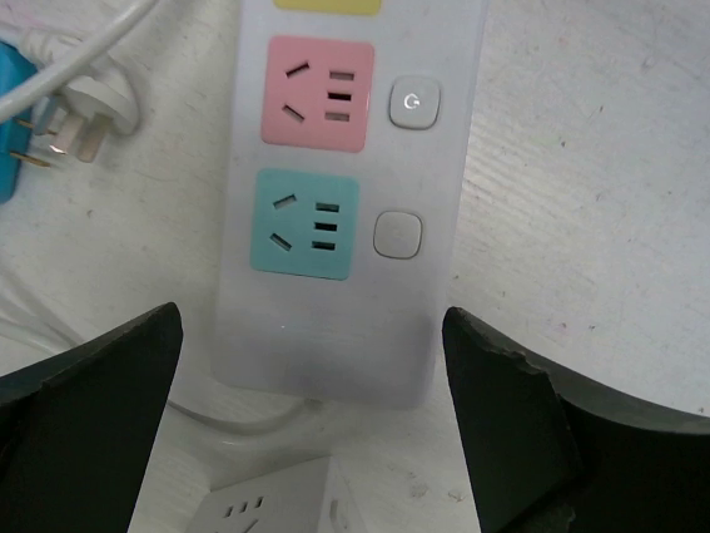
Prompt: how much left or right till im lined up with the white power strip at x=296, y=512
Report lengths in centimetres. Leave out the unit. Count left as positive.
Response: +0.6

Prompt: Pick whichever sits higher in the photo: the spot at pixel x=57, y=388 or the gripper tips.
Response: the gripper tips

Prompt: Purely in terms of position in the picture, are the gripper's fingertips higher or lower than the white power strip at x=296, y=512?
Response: higher

